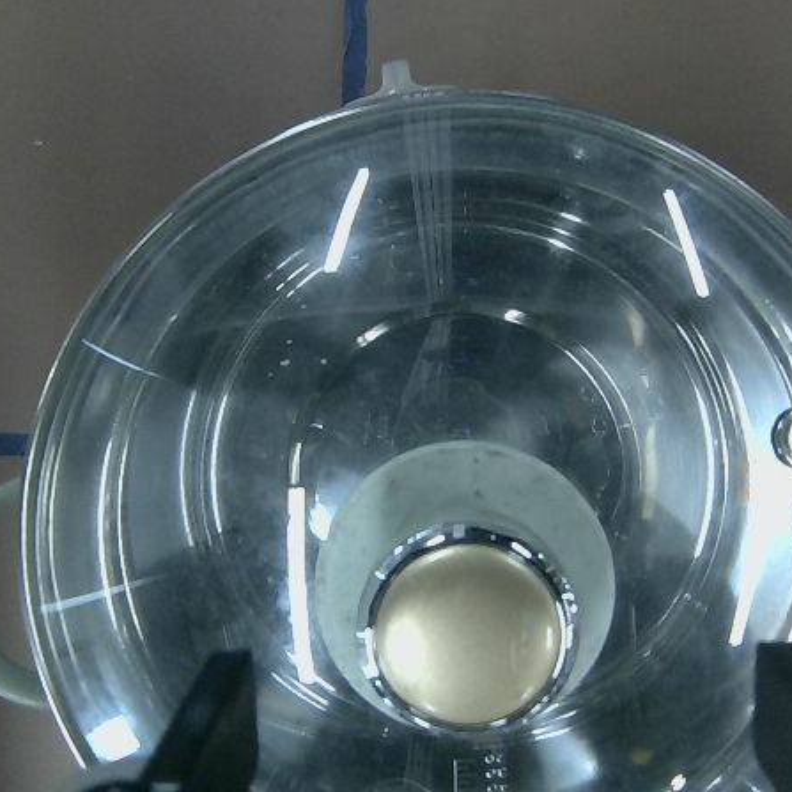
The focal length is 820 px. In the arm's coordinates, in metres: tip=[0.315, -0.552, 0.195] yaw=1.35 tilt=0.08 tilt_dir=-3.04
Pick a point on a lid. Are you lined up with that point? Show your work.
Lid: pixel (550, 504)
Where the gripper would land: (499, 662)
Error right in the picture ≈ 0.013 m
Error up in the picture ≈ 0.028 m
Picture right, in the arm's axes = (cos(yaw), sin(yaw)) = (cos(1.35), sin(1.35)) = (0.219, 0.976)
Picture up, in the arm's axes = (-sin(yaw), cos(yaw)) = (-0.976, 0.219)
Move = error right × picture right + error up × picture up = 0.013 × (0.219, 0.976) + 0.028 × (-0.976, 0.219) = (-0.024, 0.019) m
Goal = tip + move = (0.315, -0.552) + (-0.024, 0.019) = (0.291, -0.533) m
Distance to move = √((-0.024)² + 0.019²) = 0.031 m
Lined up (within 0.02 m)? 0.031 ≥ 0.02, so no
